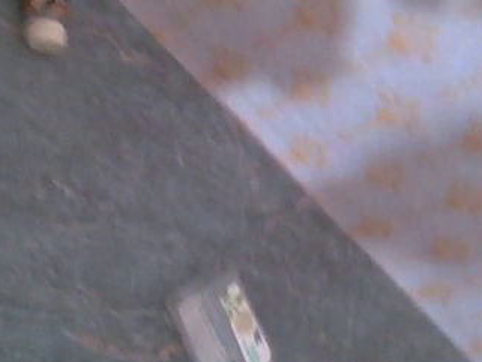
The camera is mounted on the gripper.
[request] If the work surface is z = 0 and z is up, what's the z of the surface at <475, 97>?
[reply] Its height is 0.238 meters.
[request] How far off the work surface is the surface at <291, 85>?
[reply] Its height is 0.082 meters.
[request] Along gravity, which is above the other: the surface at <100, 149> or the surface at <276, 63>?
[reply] The surface at <276, 63> is higher.
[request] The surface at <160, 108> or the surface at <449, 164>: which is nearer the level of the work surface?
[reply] The surface at <160, 108> is lower.
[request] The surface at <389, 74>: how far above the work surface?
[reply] Its height is 0.180 meters.
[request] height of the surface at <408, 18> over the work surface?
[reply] It's 0.230 meters up.
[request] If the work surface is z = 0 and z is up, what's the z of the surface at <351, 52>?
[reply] It's 0.164 meters up.
